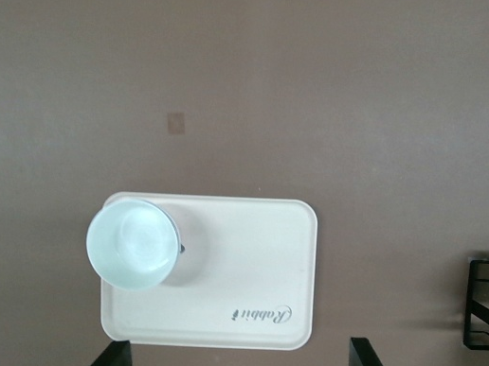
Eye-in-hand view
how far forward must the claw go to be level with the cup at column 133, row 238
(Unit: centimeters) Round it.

35

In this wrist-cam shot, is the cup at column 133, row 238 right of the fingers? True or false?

false

